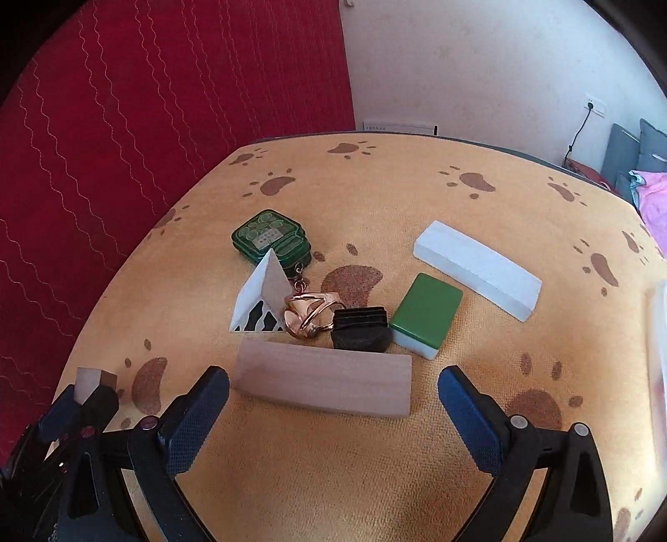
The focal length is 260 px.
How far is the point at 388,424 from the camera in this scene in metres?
0.113

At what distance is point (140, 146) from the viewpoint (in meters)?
0.224

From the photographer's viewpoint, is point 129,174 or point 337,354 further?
point 129,174

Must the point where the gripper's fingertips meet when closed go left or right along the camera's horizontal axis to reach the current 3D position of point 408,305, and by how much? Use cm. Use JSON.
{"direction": "right", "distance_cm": 3.7}

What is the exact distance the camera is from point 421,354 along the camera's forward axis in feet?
0.418

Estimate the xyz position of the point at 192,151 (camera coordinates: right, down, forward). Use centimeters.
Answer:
(-22.6, -22.6, 31.5)

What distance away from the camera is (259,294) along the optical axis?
12.0 centimetres

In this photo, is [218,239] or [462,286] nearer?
[462,286]

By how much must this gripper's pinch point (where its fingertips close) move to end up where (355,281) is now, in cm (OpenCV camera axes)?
(1.2, -4.5, 3.9)

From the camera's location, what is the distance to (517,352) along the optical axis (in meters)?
0.121

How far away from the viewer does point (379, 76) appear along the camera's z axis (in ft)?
3.176

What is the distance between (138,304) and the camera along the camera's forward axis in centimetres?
18.6

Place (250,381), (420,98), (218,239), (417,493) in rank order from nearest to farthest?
1. (417,493)
2. (250,381)
3. (218,239)
4. (420,98)

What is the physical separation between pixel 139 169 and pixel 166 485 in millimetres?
359

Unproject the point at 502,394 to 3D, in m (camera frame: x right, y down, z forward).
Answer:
(0.090, 0.054, 0.110)

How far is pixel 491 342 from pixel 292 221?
15.9cm

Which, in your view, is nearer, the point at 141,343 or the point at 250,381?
the point at 250,381

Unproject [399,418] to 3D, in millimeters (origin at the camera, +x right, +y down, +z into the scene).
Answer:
(32, 61, 113)

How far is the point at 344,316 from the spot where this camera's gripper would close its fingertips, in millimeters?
26

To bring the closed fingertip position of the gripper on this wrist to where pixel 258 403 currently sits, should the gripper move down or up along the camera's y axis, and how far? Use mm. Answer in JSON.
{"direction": "down", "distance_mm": 23}

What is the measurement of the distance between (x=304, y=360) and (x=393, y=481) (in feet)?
0.245

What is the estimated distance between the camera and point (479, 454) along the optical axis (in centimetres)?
6.4

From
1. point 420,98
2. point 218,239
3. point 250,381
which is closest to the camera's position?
point 250,381

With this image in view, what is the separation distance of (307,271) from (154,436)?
0.141 m

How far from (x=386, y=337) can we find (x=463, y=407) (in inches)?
2.11

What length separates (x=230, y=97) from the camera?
355 mm

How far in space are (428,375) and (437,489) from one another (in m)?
0.061
